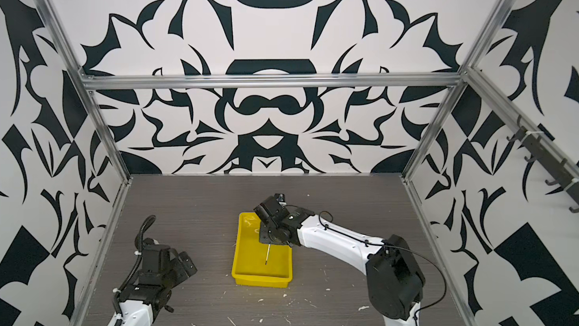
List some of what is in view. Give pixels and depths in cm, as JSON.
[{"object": "aluminium right corner post", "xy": [449, 101], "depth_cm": 99.6}, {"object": "aluminium corner frame post", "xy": [104, 133], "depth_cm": 109.4}]
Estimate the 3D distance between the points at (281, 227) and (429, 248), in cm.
63.3
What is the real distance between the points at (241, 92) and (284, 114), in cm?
17.2
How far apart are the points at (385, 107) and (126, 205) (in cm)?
104.5
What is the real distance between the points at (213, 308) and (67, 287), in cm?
45.3
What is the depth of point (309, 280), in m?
0.96
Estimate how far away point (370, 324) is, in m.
0.86
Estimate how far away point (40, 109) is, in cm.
79.2
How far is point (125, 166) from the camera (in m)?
1.24
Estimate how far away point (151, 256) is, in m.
0.66
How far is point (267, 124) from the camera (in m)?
1.11
